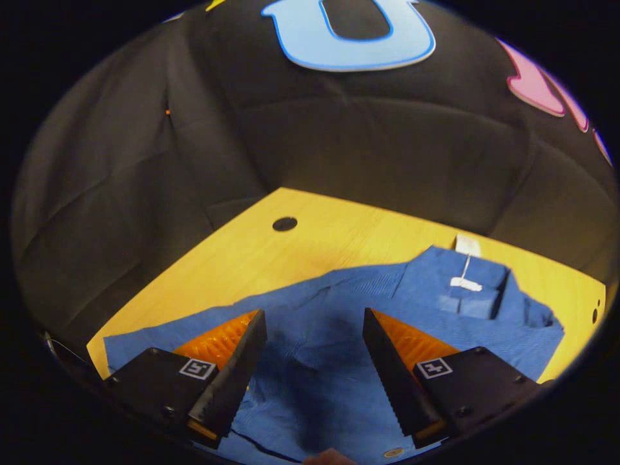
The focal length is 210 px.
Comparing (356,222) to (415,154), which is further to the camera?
(356,222)

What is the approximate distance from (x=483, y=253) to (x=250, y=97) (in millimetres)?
647

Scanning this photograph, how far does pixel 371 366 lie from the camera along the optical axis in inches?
6.98

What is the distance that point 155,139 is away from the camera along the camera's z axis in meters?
0.489

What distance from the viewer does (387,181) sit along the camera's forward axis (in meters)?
0.397

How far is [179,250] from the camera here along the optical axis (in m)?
0.863

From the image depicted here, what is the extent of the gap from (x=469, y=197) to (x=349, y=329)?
0.338 meters

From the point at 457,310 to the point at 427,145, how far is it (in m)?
0.302

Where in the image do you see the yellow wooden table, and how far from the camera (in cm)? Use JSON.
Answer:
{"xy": [257, 252], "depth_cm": 40.3}

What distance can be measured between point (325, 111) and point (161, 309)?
1.839 feet

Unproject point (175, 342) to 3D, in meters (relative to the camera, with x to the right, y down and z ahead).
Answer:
(-0.218, 0.199, 0.236)

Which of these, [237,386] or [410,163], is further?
[410,163]

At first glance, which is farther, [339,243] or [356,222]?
[356,222]

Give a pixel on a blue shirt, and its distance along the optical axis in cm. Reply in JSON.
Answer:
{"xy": [341, 323], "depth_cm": 23.6}

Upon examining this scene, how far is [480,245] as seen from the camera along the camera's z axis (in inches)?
11.88

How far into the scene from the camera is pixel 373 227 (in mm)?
407

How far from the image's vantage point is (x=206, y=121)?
0.491 m

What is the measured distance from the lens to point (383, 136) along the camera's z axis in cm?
32.2

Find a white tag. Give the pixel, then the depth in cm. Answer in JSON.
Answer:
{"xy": [466, 245], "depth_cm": 30.3}

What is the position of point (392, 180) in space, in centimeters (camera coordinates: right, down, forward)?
(16.9, -12.1, 38.7)
